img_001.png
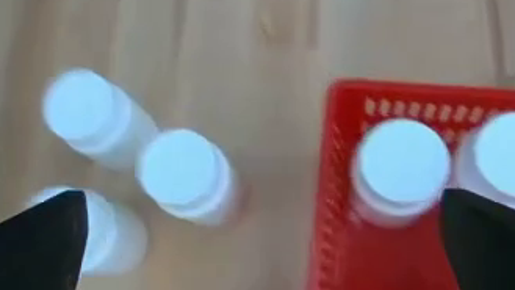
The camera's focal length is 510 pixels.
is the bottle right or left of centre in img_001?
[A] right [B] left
B
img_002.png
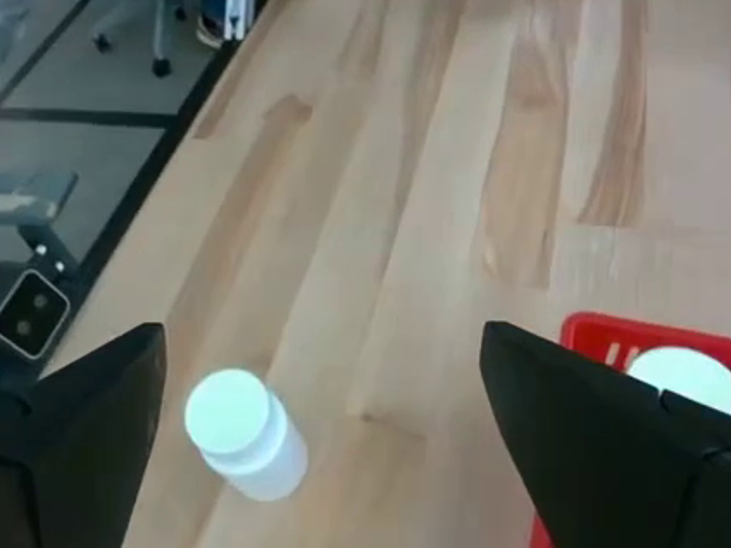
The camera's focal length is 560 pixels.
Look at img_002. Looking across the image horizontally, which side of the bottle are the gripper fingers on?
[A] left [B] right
B
